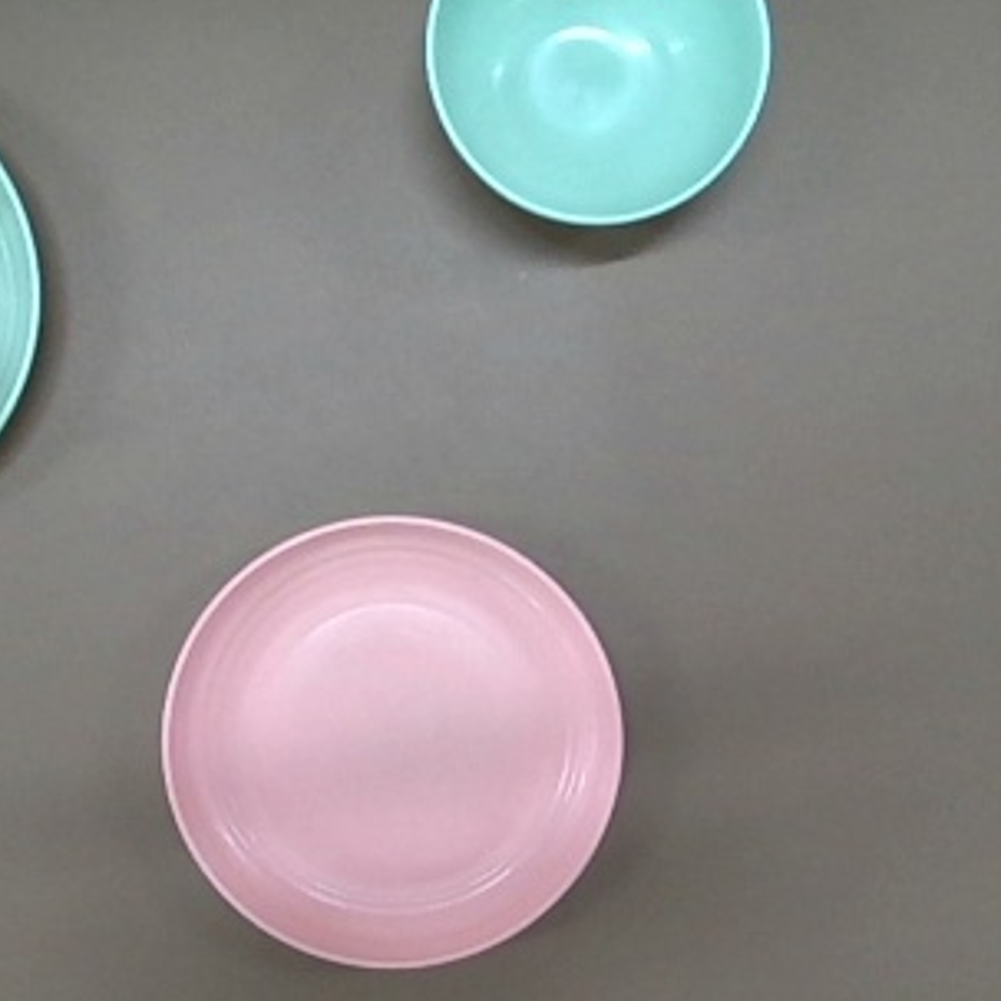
The breadth of the pink plate is about 20 cm.
Along the camera's viewing axis, the pink plate is 57 cm out.
